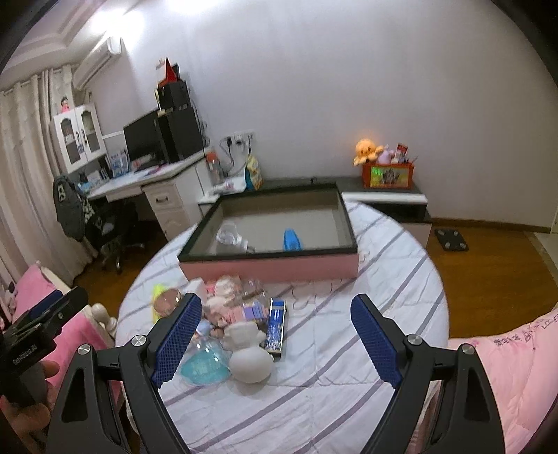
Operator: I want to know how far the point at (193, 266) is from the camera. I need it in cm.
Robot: 32.9cm.
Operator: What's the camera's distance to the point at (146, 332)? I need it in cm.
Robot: 26.8cm.
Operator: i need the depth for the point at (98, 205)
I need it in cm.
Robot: 148.8cm.
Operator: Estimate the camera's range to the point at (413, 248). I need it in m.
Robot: 0.322m.
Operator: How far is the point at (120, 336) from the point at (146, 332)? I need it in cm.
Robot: 5.9cm.
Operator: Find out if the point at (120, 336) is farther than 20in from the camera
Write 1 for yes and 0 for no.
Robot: 0
